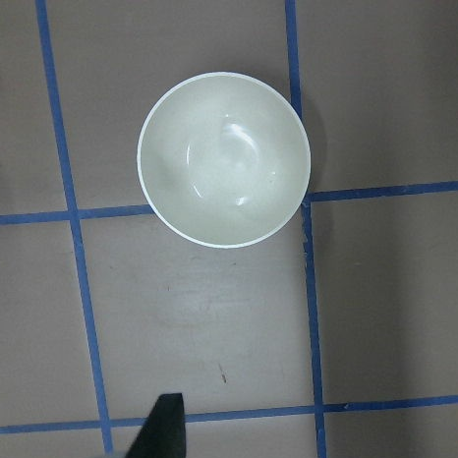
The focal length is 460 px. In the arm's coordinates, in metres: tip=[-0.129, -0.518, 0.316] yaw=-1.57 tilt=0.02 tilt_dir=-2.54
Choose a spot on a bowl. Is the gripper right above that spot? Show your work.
Bowl: pixel (222, 151)
Where the gripper would land: (296, 253)
Offset right in the picture: about -0.073 m
Offset up in the picture: about 0.106 m
Picture right, in the arm's axes = (cos(yaw), sin(yaw)) = (cos(-1.57), sin(-1.57)) = (0.001, -1.000)
Picture up, in the arm's axes = (-sin(yaw), cos(yaw)) = (1.000, 0.001)
Move = offset right * picture right + offset up * picture up = -0.073 * (0.001, -1.000) + 0.106 * (1.000, 0.001) = (0.106, 0.073) m
Target = tip + move = (-0.129, -0.518) + (0.106, 0.073) = (-0.023, -0.445) m
Distance to move = sqrt(0.106^2 + 0.073^2) = 0.129 m
Lined up (within 0.02 m)? 0.129 >= 0.02, so no
